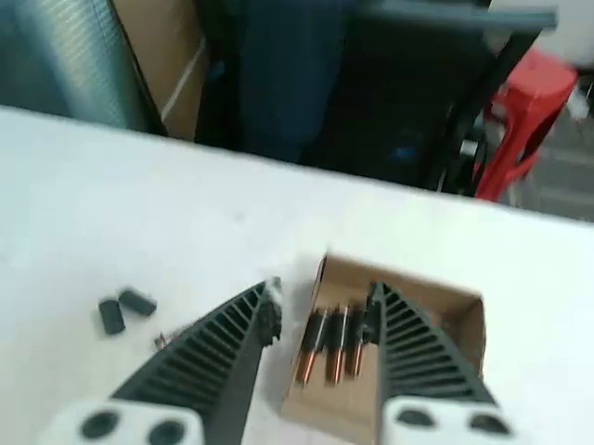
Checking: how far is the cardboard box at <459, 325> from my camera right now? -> 37.6 cm.
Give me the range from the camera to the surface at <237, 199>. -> 46.1 cm.
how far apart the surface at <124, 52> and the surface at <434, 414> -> 116.6 cm.
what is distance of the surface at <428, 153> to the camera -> 72.4 cm.
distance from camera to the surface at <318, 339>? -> 36.5 cm.
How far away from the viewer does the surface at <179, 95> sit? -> 136.1 cm.
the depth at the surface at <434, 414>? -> 7.7 cm.
